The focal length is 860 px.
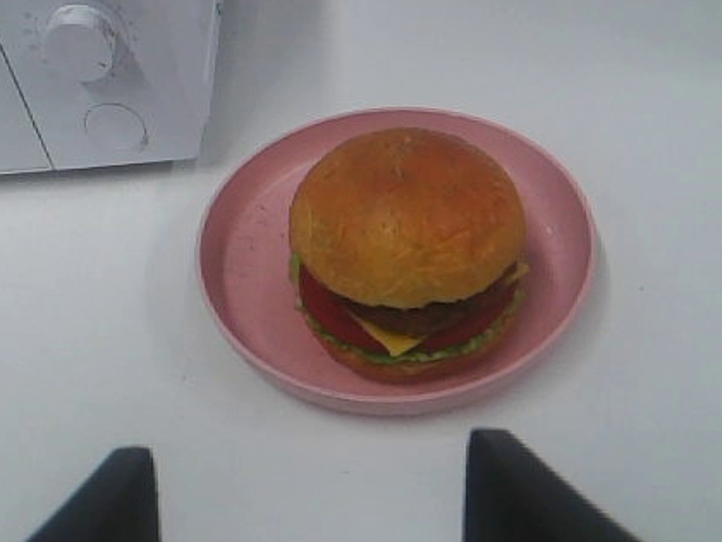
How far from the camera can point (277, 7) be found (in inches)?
25.70

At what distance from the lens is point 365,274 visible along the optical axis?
1.219ft

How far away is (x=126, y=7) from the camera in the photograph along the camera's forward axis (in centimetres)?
43.3

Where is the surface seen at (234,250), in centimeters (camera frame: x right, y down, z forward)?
(-7.1, -1.2, 47.8)

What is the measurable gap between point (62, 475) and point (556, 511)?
0.350 m

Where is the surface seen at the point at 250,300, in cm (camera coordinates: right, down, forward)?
(-6.0, 1.6, 45.8)

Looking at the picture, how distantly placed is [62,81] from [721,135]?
1.276 feet

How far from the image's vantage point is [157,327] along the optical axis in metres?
0.454

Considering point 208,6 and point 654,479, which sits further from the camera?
point 208,6

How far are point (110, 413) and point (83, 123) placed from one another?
173 mm

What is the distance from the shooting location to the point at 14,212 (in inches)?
20.25

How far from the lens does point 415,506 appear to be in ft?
1.267

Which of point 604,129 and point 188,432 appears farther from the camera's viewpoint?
point 604,129

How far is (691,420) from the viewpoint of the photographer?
413 millimetres

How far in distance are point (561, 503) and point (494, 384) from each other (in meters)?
0.310

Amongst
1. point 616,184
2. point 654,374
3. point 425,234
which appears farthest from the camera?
point 616,184

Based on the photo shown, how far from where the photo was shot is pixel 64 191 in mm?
526

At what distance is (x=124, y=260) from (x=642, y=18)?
1.306 ft

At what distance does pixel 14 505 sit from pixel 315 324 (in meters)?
0.163

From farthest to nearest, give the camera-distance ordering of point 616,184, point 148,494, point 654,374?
point 616,184 > point 654,374 > point 148,494

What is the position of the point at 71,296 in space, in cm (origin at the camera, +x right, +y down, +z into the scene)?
(-16.2, 1.4, 47.0)

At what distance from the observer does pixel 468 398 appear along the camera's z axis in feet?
1.334
